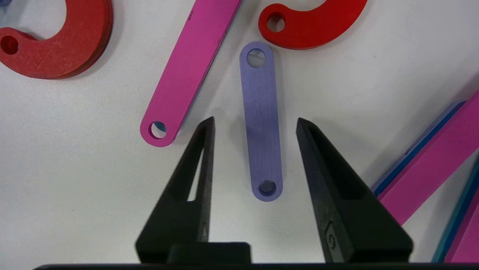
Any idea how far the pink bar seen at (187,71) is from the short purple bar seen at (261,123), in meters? 0.047 m
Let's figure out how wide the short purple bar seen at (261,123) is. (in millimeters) 18 mm
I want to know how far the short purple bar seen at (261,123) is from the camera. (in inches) 5.1 in
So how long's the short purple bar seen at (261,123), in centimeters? 8.7 cm
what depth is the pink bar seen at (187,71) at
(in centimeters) 12.3 cm
